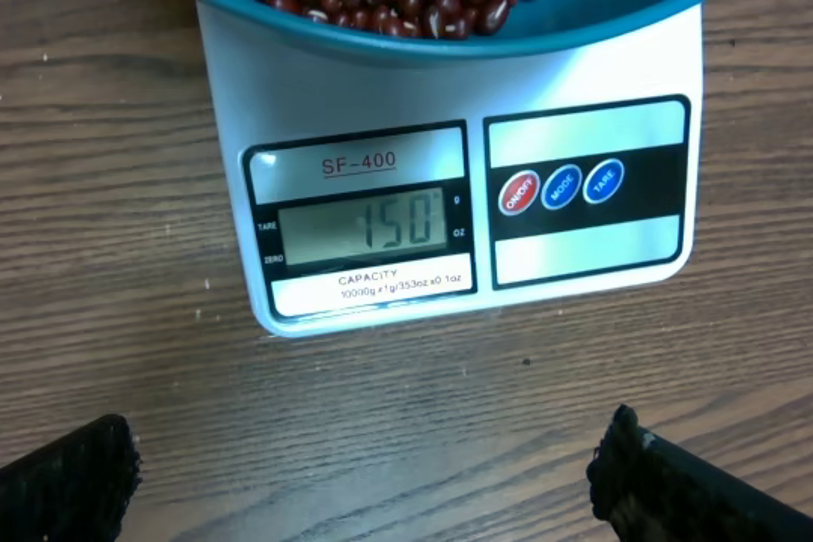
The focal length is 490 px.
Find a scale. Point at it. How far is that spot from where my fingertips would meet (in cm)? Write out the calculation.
Where the fingertips would meet: at (371, 445), depth ~ 9.5 cm
Scale: at (476, 196), depth ~ 15.5 cm
Ahead = object depth - fingertip depth = 15.5 - 9.5 = 6.0 cm
Right of the fingertips ~ 3.3 cm
Down from the fingertips ~ -5.8 cm
Total distance = sqrt(ahead**2 + right**2 + down**2) = sqrt(6.0**2 + 3.3**2 + (-5.8)**2) = 9.0 cm
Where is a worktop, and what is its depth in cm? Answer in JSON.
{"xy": [42, 226], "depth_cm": 16.1}
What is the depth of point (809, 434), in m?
0.202
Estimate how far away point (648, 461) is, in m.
0.082
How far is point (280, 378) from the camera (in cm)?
17.6
